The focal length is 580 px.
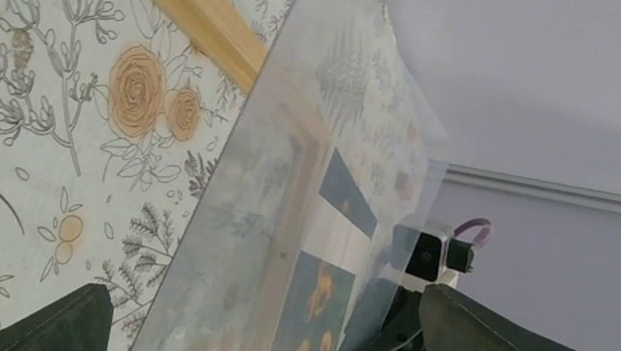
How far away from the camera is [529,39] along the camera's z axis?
0.600 metres

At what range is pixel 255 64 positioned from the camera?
0.322m

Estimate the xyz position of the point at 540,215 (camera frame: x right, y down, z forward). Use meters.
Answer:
(0.414, 0.074, 1.061)

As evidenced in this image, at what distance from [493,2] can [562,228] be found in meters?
0.617

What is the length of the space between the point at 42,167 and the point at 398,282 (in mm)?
288

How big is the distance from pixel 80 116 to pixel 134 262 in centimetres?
8.0

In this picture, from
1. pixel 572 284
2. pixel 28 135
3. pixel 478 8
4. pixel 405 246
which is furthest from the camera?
pixel 572 284

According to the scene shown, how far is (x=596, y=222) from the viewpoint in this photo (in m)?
1.030

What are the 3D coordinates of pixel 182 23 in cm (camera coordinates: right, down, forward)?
(-5.9, -6.9, 26.3)

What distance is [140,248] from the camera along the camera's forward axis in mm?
269

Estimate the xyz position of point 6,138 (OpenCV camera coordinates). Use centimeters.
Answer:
(-10.1, -1.2, 18.6)

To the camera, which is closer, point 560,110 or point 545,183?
point 560,110

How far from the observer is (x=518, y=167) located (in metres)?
1.022

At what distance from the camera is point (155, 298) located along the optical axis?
0.286 meters

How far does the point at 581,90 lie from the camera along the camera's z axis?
0.676 metres

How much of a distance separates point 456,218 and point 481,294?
5.87 inches

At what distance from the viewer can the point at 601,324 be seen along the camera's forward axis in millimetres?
984

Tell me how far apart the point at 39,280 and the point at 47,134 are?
0.185ft

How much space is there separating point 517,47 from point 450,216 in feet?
1.753

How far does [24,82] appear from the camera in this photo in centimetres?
18.9

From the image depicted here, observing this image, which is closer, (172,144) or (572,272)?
(172,144)

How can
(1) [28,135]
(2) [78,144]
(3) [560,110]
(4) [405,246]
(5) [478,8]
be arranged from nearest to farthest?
1. (1) [28,135]
2. (2) [78,144]
3. (4) [405,246]
4. (5) [478,8]
5. (3) [560,110]

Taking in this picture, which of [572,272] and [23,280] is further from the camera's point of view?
[572,272]
